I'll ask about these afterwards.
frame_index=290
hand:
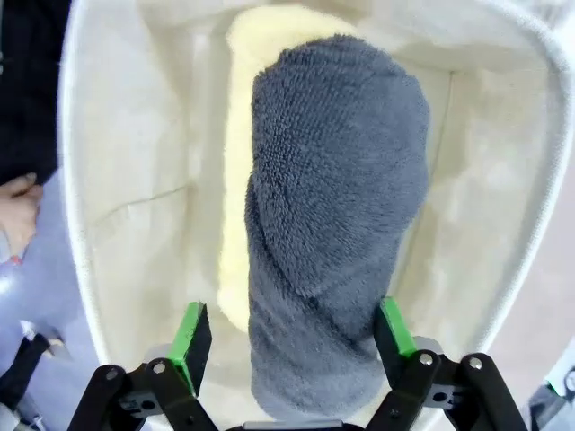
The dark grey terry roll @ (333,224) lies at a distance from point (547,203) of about 4.0 inches.
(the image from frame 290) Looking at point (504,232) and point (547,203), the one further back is point (504,232).
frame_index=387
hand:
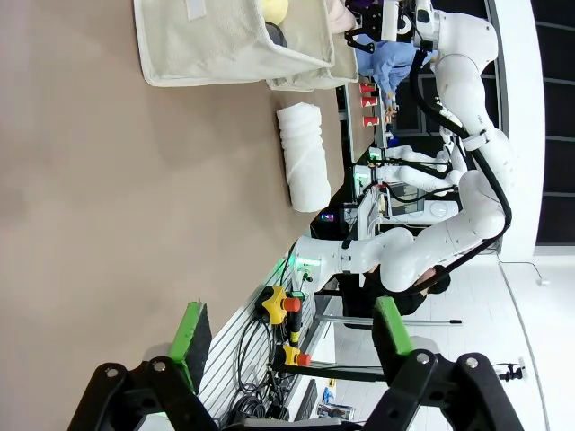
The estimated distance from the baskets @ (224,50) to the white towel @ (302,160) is 13.8 inches.
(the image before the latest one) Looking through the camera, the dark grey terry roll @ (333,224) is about 4.3 inches away.
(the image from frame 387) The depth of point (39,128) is 7.4 inches.
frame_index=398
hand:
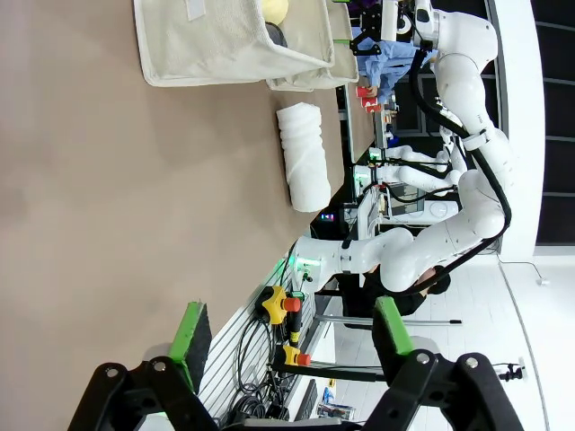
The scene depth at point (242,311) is 30.3 inches.
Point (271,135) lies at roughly 22.7 inches from the camera.
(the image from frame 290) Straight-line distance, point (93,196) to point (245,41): 4.4 inches.
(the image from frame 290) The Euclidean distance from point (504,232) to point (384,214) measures 3.5 inches.
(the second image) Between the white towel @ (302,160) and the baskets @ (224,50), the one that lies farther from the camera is the white towel.
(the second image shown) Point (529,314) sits 104.7 inches from the camera.
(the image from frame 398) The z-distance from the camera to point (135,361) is 10.9 inches.
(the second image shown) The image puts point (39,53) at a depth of 6.9 inches.
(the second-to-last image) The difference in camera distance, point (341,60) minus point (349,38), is 5.9 inches.
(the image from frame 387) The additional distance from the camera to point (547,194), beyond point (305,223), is 94.8 inches.
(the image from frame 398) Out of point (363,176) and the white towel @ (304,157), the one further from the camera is point (363,176).
